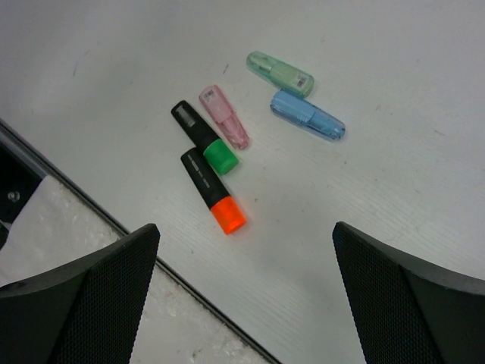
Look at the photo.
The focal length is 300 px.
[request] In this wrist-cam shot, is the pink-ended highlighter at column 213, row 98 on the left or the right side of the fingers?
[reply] left
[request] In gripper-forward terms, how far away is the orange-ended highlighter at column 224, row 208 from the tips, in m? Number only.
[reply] 0.098
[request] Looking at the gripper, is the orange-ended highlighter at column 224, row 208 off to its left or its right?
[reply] left
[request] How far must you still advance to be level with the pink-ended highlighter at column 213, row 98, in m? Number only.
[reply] 0.211
